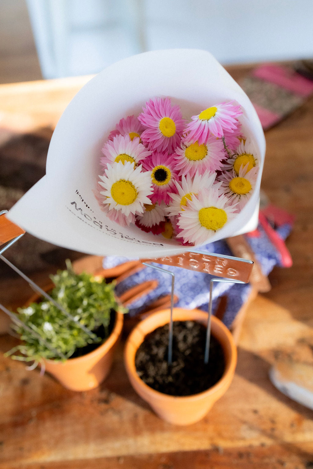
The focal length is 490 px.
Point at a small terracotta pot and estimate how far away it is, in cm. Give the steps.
Pixel: (180, 403)
Opposite edges: (173, 309), (188, 424)
Apparent size = sqrt((188 - 173)^2 + (424 - 309)^2) = 116 px
True size ≈ 11.9 cm
Distance = focal length * true size / apparent size = 490 * 11.9 / 116 = 50.3 cm
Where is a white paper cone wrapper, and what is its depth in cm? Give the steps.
Pixel: (90, 132)
Opposite edges: (37, 237), (215, 60)
Apparent size = sqrt((215 - 37)^2 + (237 - 60)^2) = 251 px
True size ≈ 17.7 cm
Distance = focal length * true size / apparent size = 490 * 17.7 / 251 = 34.6 cm
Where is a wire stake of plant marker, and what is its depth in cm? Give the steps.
Pixel: (206, 267)
Opposite edges: (168, 362), (222, 254)
Apparent size = sqrt((222 - 168)^2 + (362 - 254)^2) = 121 px
True size ≈ 9.1 cm
Distance = focal length * true size / apparent size = 490 * 9.1 / 121 = 36.9 cm
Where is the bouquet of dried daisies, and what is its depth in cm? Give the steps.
Pixel: (178, 170)
Opposite edges: (97, 186), (256, 156)
Apparent size = sqrt((256 - 97)^2 + (186 - 156)^2) = 162 px
True size ≈ 11.3 cm
Distance = focal length * true size / apparent size = 490 * 11.3 / 162 = 34.2 cm
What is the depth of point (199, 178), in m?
0.333
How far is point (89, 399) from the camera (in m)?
0.568
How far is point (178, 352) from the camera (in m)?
0.540
